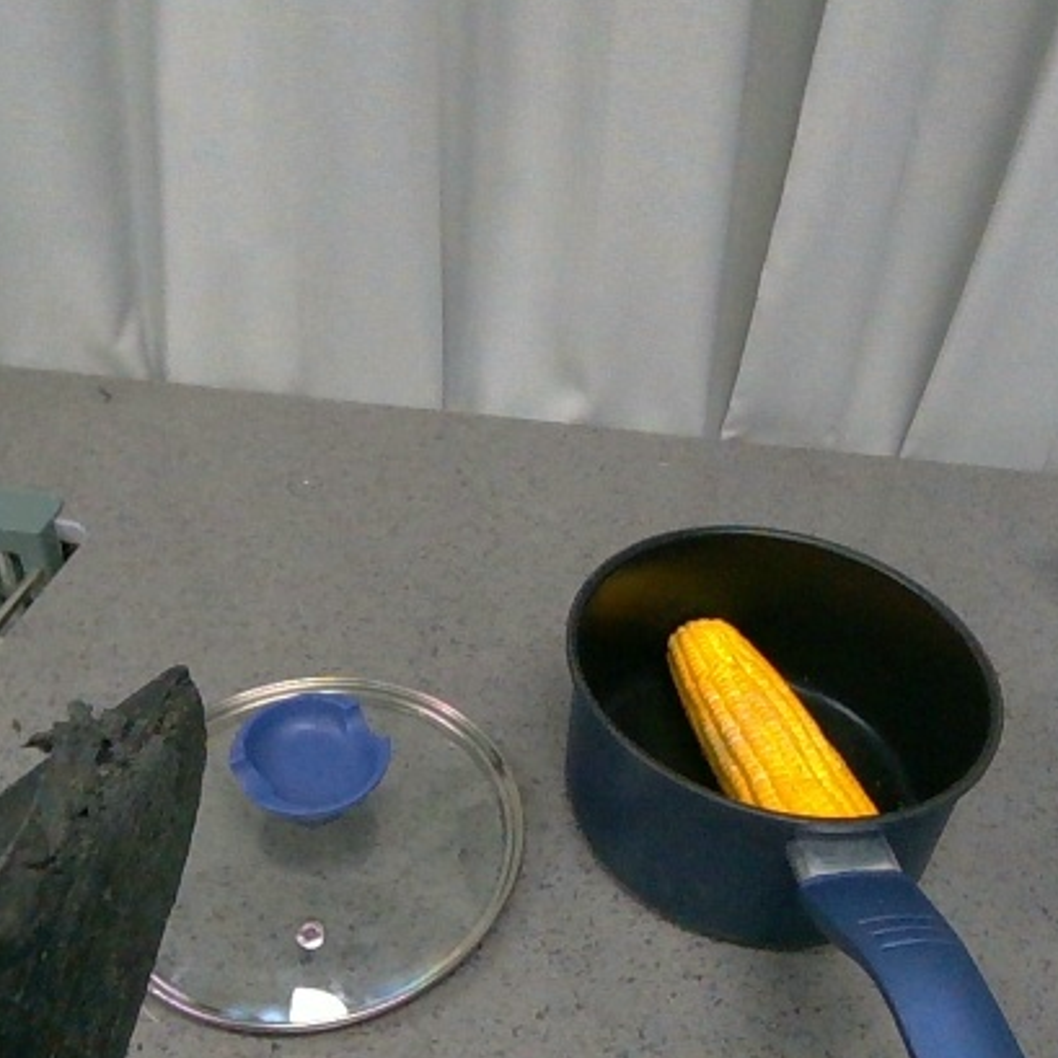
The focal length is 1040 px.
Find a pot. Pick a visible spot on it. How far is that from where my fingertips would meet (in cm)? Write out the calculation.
Where the fingertips would meet: pixel (636, 706), depth ≈ 10.2 cm
Pot: pixel (898, 684), depth ≈ 45.5 cm
Ahead = object depth − fingertip depth = 45.5 − 10.2 = 35.3 cm
Right of the fingertips ≈ 15.2 cm
Down from the fingertips ≈ 5.5 cm
Straight-line distance = √(ahead² + right² + down²) = √(35.3² + 15.2² + 5.5²) = 38.8 cm
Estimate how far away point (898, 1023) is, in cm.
27.7
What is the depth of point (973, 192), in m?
0.626
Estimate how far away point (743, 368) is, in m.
0.689
